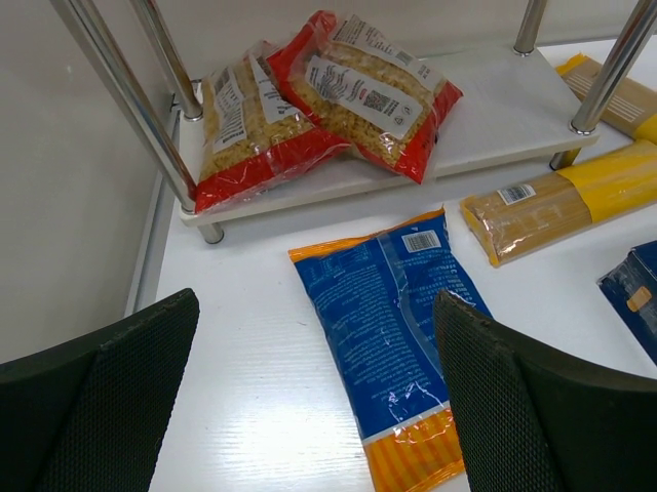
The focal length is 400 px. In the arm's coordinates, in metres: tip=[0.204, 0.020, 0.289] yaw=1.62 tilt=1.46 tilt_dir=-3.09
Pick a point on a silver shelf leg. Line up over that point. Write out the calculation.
Silver shelf leg: pixel (630, 43)
Where the gripper would land: (347, 425)
Gap right in the picture ≈ 0.280 m
Gap up in the picture ≈ 0.300 m
Picture right, in the arm's axes = (cos(yaw), sin(yaw)) = (cos(1.62), sin(1.62)) = (-0.049, 0.999)
Picture up, in the arm's axes = (-sin(yaw), cos(yaw)) = (-0.999, -0.049)
Move = gap right · picture right + gap up · picture up = 0.280 · (-0.049, 0.999) + 0.300 · (-0.999, -0.049) = (-0.313, 0.265) m
New position = tip + move = (0.204, 0.020) + (-0.313, 0.265) = (-0.109, 0.285) m
Distance to move = √((-0.313)² + 0.265²) = 0.410 m
Lined up before the move (within 0.02 m)? 0.410 ≥ 0.02, so no
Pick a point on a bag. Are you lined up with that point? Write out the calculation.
Bag: pixel (359, 86)
Where the gripper would land: (347, 425)
Gap right in the picture ≈ 0.026 m
Gap up in the picture ≈ 0.307 m
Picture right, in the arm's axes = (cos(yaw), sin(yaw)) = (cos(1.62), sin(1.62)) = (-0.049, 0.999)
Picture up, in the arm's axes = (-sin(yaw), cos(yaw)) = (-0.999, -0.049)
Move = gap right · picture right + gap up · picture up = 0.026 · (-0.049, 0.999) + 0.307 · (-0.999, -0.049) = (-0.308, 0.011) m
New position = tip + move = (0.204, 0.020) + (-0.308, 0.011) = (-0.104, 0.031) m
Distance to move = √((-0.308)² + 0.011²) = 0.308 m
Lined up (within 0.02 m)? 0.308 ≥ 0.02, so no
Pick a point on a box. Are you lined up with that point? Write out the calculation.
Box: pixel (628, 286)
Where the gripper would land: (347, 425)
Gap right in the picture ≈ 0.283 m
Gap up in the picture ≈ 0.118 m
Picture right, in the arm's axes = (cos(yaw), sin(yaw)) = (cos(1.62), sin(1.62)) = (-0.049, 0.999)
Picture up, in the arm's axes = (-sin(yaw), cos(yaw)) = (-0.999, -0.049)
Move = gap right · picture right + gap up · picture up = 0.283 · (-0.049, 0.999) + 0.118 · (-0.999, -0.049) = (-0.132, 0.277) m
New position = tip + move = (0.204, 0.020) + (-0.132, 0.277) = (0.072, 0.297) m
Distance to move = √((-0.132)² + 0.277²) = 0.307 m
Lined up (within 0.02 m)? 0.307 ≥ 0.02, so no
